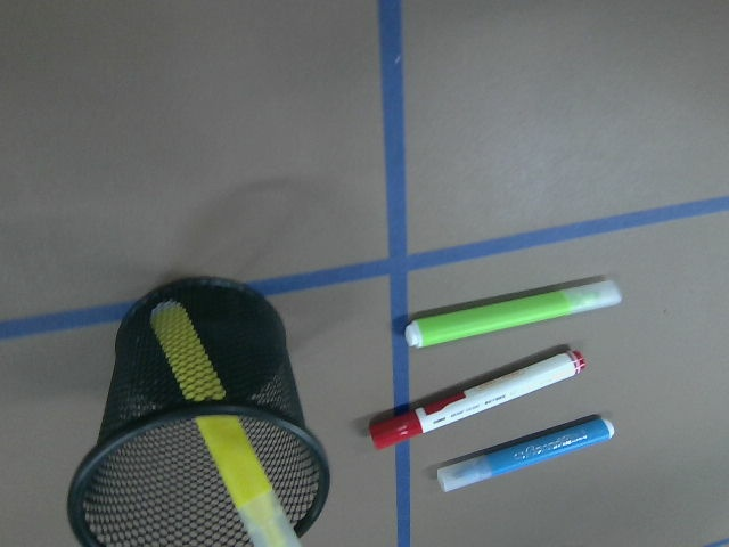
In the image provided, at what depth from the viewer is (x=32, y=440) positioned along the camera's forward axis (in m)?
0.270

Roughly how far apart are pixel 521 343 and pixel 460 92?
163 mm

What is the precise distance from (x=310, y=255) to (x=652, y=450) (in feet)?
1.125

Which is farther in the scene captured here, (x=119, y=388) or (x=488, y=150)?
(x=488, y=150)

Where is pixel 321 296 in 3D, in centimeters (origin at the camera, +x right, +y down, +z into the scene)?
(-2.2, 1.1, 27.6)

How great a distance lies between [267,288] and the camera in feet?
0.871

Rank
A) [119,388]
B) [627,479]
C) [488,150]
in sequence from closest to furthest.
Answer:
[119,388], [488,150], [627,479]

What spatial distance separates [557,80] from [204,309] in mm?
199

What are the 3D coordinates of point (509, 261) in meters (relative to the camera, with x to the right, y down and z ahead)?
(0.082, -0.008, 0.298)

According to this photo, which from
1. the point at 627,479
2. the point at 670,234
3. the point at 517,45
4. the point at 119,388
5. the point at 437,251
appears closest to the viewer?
the point at 119,388

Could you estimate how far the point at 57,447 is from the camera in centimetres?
27.6

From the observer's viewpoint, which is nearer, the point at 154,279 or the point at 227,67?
the point at 227,67

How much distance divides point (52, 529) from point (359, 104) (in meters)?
0.291

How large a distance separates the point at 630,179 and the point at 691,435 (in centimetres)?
26.2

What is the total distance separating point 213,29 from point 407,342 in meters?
0.188

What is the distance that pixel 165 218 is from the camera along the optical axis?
9.27 inches

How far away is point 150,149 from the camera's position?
8.68 inches

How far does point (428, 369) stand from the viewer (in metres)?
0.321

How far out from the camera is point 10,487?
0.280 metres

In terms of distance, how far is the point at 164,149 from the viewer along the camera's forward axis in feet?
0.728

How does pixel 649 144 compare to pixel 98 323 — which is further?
pixel 649 144

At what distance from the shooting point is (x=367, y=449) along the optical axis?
0.339 m

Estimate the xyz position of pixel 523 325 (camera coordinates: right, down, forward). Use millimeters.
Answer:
(98, 31, 325)
